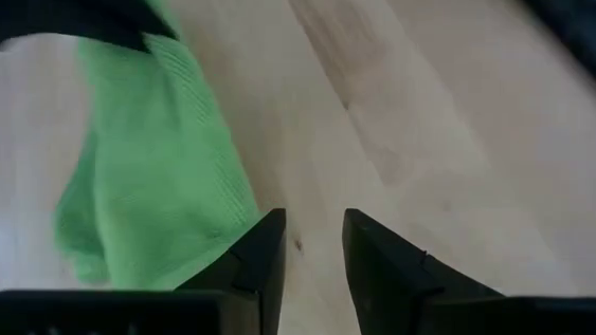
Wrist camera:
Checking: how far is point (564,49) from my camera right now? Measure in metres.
0.164 m
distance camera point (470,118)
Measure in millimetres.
167 mm
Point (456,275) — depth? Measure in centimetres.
6.4 cm
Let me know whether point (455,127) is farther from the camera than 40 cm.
no
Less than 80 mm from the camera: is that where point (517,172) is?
no
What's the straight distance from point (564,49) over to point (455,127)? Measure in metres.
0.061 m
